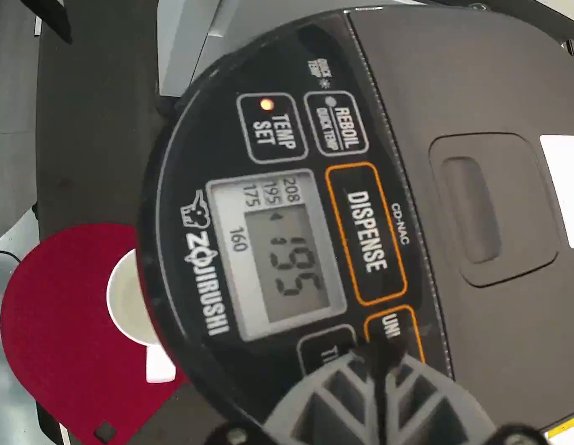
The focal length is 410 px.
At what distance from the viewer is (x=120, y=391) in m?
0.374

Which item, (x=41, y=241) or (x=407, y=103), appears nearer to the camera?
(x=407, y=103)

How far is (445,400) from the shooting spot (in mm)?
80

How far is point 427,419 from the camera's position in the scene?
7.5 cm

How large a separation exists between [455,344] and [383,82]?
0.095 metres

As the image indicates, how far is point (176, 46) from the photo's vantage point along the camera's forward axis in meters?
0.342

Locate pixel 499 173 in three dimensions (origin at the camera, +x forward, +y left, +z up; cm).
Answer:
(14.7, -8.1, 2.1)

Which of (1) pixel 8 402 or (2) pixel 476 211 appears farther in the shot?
(1) pixel 8 402

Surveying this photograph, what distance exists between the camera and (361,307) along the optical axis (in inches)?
4.65

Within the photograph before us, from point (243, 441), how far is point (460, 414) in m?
0.043

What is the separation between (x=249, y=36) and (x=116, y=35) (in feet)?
0.685

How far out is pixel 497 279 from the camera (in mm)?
135

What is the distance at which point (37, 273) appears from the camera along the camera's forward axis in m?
0.377

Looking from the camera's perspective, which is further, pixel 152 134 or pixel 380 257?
pixel 152 134

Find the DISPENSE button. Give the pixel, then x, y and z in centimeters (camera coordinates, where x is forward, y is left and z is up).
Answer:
(369,233), at (12.4, -2.5, -0.3)

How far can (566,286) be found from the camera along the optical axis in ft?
0.488

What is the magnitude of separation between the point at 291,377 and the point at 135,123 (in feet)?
1.321

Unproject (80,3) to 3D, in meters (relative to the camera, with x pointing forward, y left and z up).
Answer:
(0.453, 0.234, 0.241)
